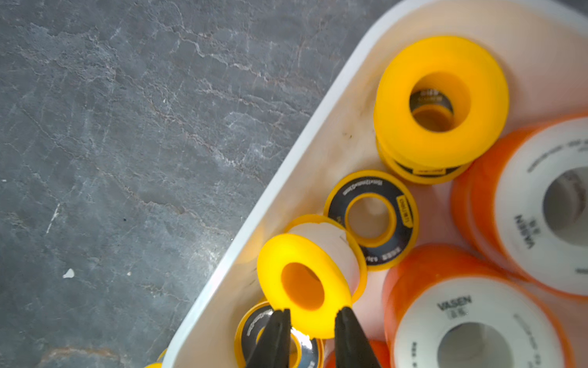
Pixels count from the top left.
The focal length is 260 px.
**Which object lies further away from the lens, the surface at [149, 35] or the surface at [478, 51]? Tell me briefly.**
the surface at [149, 35]

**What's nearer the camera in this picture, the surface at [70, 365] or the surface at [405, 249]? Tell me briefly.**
The surface at [405, 249], it seems.

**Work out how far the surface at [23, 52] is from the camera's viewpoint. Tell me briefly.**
Estimated at 23.5 cm.

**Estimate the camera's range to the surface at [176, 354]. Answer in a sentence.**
The surface at [176, 354] sits about 12.8 cm away.

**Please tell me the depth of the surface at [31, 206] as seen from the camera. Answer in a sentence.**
It's 23.5 cm away.

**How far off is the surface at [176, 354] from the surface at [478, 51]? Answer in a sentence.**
The distance is about 18.8 cm.

